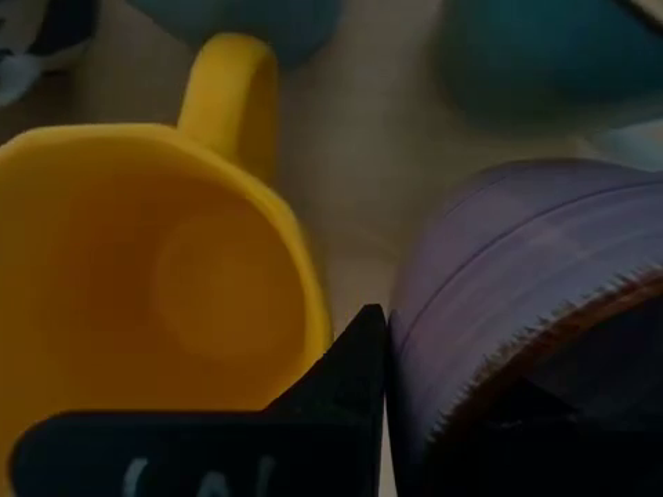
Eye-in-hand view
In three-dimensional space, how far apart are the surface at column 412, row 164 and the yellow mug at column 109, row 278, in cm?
Best guess: 13 centimetres.
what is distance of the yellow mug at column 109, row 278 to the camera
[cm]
Looks like 16 centimetres.
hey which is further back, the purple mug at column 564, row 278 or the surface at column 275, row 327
It would be the surface at column 275, row 327.
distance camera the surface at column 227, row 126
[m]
Roughly 0.11 metres from the viewpoint.
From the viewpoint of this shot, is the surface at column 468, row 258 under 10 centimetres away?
Yes
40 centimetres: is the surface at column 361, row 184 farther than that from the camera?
No
